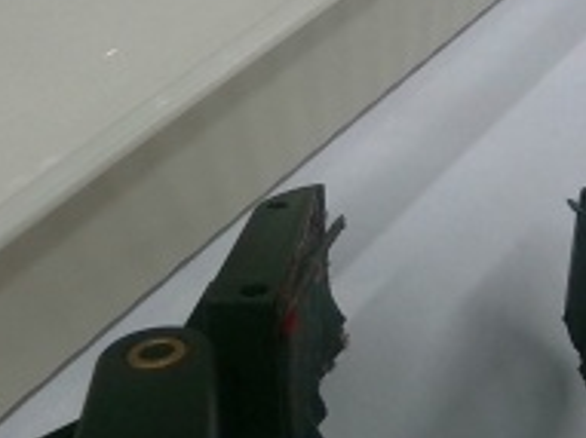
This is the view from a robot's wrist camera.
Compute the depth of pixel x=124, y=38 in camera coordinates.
16.5 centimeters.
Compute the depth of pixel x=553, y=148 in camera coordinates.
13.3 centimeters.
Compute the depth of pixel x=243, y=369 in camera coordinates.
7.3 centimeters.
